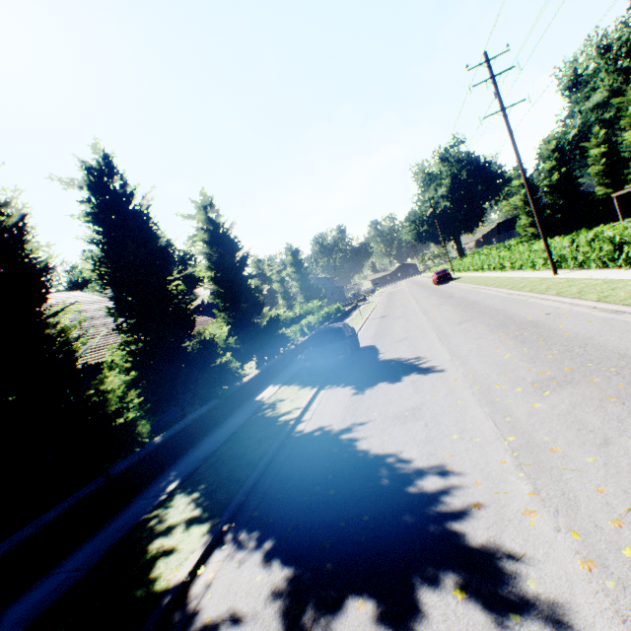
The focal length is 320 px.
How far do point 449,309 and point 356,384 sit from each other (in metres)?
10.6

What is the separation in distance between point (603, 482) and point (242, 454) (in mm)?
6462

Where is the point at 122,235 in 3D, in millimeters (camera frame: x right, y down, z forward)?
(-7050, -2939, 11539)

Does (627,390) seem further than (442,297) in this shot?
No

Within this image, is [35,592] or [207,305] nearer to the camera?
[35,592]

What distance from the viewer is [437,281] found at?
36.8 metres

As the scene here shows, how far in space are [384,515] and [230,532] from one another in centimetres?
245

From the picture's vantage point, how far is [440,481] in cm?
433

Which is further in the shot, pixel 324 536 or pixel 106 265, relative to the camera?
pixel 106 265

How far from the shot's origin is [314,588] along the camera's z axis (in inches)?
133

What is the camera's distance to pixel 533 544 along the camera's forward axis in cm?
302

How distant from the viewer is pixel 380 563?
340cm

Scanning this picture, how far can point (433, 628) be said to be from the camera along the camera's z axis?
2.62 meters

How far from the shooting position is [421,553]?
3.34m

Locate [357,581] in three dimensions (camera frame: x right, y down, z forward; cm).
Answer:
(44, 277, 329)

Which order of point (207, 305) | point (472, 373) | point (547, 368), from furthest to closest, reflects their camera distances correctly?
point (207, 305)
point (472, 373)
point (547, 368)

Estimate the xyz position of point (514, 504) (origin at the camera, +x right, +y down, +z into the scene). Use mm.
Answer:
(2236, 2125, 3551)

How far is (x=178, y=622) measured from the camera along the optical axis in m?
3.57

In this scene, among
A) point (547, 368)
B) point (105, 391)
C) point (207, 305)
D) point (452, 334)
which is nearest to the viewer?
point (547, 368)

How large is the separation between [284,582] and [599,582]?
2987mm

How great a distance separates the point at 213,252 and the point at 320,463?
14.4m

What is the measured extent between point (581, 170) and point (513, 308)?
6183cm

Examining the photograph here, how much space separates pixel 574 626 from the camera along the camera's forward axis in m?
2.32
